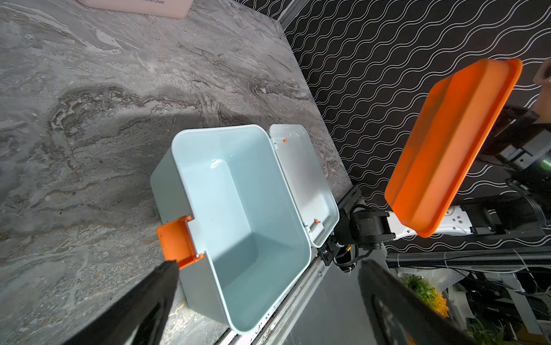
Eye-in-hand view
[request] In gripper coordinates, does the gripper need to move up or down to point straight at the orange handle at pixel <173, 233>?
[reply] Shift down.
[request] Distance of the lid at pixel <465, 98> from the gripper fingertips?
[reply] The gap is 29.4 centimetres.
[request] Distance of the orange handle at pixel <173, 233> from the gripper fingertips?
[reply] The gap is 14.0 centimetres.
